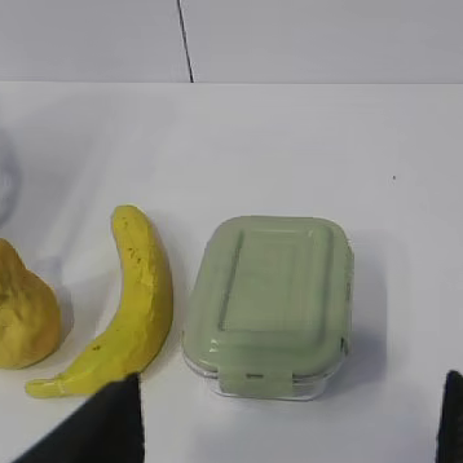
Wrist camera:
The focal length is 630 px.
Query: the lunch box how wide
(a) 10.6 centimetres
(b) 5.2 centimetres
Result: a
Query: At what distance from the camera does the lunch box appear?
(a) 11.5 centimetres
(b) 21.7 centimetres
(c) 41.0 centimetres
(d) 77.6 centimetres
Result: c
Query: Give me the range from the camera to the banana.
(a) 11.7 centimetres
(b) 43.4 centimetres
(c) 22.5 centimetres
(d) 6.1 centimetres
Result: b
